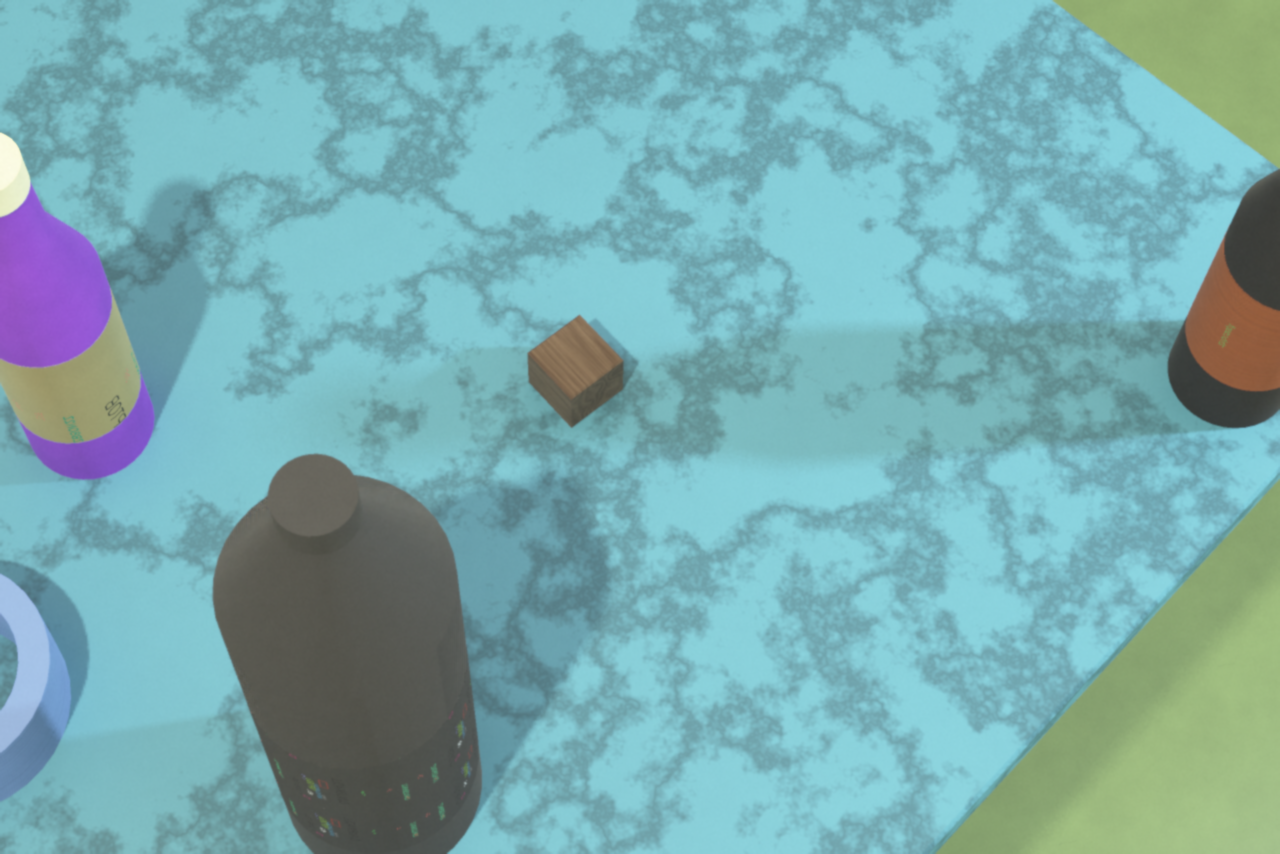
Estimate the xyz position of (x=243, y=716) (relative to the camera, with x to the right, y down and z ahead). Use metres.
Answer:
(-0.179, 0.131, 1.083)

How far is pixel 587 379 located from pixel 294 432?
0.144 m

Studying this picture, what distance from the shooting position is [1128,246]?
120.1 centimetres

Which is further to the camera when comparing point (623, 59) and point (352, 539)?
point (623, 59)

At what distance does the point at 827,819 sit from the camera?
1068 millimetres

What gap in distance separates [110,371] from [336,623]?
0.289 m

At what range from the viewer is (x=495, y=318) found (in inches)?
46.28

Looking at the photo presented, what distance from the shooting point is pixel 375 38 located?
1246mm

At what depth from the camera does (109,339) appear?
104.8 cm

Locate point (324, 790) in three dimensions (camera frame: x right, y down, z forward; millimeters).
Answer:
(-124, 143, 942)

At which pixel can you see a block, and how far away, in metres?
[575,371], 1.127 metres

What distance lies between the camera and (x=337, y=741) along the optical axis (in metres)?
0.883

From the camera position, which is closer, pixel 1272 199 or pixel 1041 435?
pixel 1272 199

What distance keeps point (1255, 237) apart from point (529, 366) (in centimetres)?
34.0

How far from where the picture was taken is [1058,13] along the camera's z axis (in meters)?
1.263

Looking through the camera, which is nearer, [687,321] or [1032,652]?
[1032,652]

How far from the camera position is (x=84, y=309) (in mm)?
1013

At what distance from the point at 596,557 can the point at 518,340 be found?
0.397 feet
